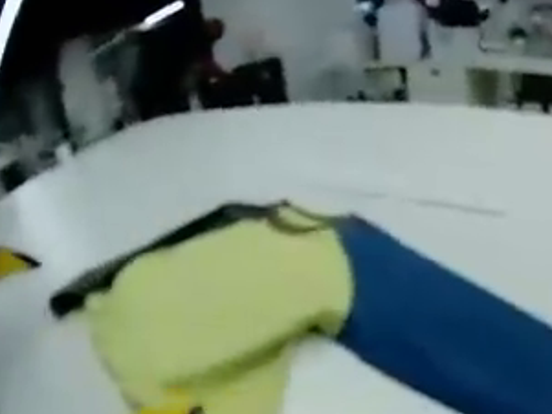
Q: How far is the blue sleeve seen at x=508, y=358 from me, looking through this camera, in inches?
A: 9.1 in.
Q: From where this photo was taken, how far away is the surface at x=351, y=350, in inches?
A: 11.6 in.
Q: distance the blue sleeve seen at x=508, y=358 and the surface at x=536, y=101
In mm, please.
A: 3325 mm.
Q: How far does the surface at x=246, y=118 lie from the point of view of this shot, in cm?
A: 137.0 cm.
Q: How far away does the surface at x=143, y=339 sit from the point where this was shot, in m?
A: 0.357 m.
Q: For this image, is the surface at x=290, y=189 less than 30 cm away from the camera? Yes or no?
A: No.
